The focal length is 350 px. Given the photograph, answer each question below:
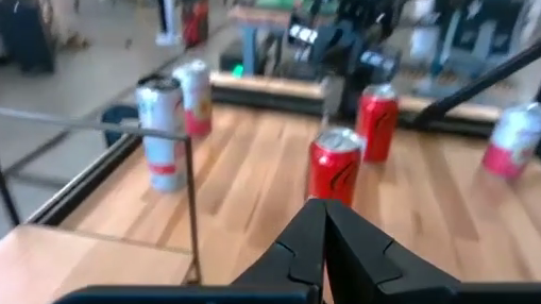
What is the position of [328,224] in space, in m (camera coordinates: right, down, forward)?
(0.015, 0.018, 0.086)

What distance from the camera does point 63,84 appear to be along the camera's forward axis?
10.039 feet

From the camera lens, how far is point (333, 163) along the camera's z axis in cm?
39.2

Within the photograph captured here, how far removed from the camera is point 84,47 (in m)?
3.988

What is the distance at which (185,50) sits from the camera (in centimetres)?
395.3

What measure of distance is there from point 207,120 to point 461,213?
0.453 metres

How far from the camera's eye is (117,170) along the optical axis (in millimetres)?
548

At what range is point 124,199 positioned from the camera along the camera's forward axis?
0.492 m

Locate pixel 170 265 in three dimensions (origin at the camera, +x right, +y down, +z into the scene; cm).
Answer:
(-9.7, 11.1, 34.1)

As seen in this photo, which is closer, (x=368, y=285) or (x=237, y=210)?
(x=368, y=285)

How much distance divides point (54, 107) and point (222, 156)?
2620 millimetres

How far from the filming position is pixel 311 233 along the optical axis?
0.078 meters

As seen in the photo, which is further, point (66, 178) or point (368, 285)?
point (66, 178)

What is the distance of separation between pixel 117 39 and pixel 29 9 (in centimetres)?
123.8

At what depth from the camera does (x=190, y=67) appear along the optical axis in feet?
1.955

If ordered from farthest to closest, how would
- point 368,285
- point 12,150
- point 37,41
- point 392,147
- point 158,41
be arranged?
point 158,41, point 37,41, point 12,150, point 392,147, point 368,285

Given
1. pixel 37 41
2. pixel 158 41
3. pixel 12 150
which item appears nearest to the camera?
pixel 12 150

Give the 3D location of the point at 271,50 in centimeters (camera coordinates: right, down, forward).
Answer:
(1.3, -80.6, 275.0)

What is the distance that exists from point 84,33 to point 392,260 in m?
5.146

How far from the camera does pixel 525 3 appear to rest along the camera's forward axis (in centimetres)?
197.9

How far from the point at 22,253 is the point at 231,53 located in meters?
2.083

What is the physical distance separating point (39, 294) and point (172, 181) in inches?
8.39

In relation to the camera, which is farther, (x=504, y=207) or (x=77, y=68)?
(x=77, y=68)
